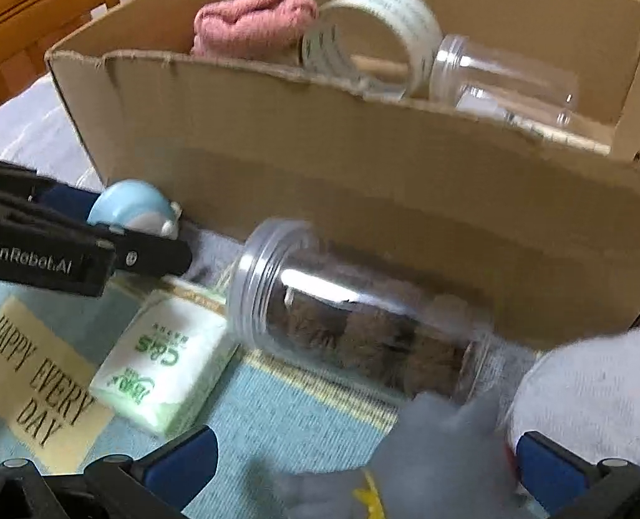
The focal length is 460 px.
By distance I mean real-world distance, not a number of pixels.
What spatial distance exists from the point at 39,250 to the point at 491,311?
0.524ft

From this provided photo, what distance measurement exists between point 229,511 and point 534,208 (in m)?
0.146

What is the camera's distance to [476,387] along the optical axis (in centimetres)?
14.3

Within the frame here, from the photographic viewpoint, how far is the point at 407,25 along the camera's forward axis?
240 millimetres

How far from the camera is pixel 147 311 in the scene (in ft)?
0.612

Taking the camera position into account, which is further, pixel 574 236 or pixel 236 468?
pixel 236 468

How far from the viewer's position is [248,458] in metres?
0.163

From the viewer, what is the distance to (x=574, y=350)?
0.138 meters

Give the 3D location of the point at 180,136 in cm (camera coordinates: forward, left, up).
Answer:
(17.9, 5.7, 5.1)

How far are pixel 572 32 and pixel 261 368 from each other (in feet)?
0.918

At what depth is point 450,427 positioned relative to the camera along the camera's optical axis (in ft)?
0.409

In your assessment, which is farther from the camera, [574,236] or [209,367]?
[209,367]

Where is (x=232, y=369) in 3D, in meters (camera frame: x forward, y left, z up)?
(0.188, 0.037, -0.045)

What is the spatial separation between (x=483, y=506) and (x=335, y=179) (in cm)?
11.3

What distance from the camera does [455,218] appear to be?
5.57 inches

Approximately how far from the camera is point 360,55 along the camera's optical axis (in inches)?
13.64

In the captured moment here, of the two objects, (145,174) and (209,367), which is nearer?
(209,367)

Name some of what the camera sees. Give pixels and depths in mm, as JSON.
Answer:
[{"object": "yellow collar", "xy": [374, 511], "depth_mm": 112}, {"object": "box", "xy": [416, 172], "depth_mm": 136}, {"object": "green tissue pack", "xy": [166, 359], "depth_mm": 171}]
